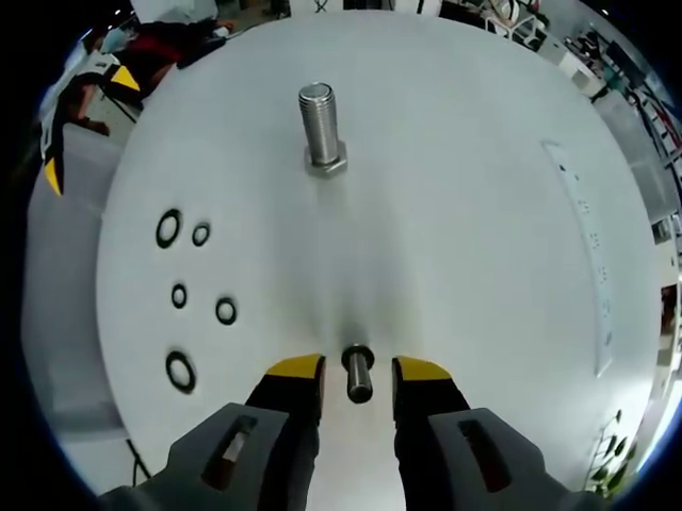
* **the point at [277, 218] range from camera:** 14.6cm
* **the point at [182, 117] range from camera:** 17.8cm
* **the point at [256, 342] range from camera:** 13.0cm
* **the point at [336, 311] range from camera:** 13.4cm
